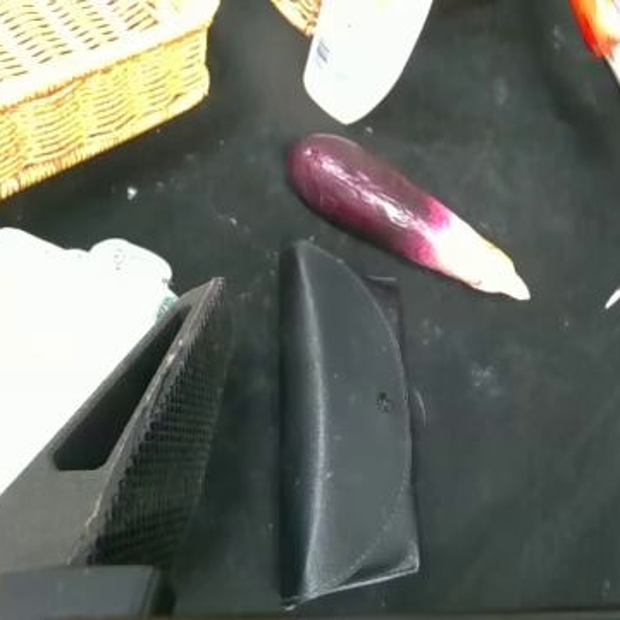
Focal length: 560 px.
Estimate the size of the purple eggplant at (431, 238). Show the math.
Physical size ≈ 17.7 cm
Edge pixels: (291, 150), (527, 299)
Size in the image = √((527 - 291)² + (299 - 150)²) = 279 px
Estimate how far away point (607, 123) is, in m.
0.463
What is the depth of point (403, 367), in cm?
29.6
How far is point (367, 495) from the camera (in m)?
0.257
